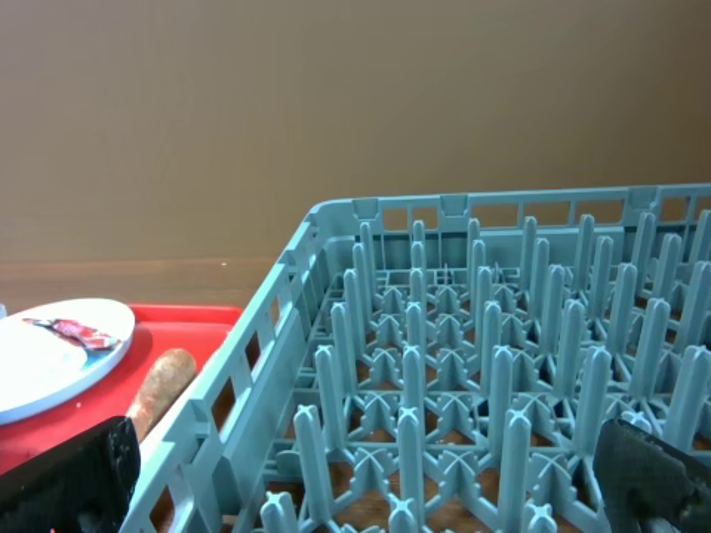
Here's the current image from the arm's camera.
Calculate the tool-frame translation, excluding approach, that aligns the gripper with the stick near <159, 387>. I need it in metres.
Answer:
left: 0.167 metres, down: 0.175 metres
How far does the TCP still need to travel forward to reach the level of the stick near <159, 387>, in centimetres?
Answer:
23.3 centimetres
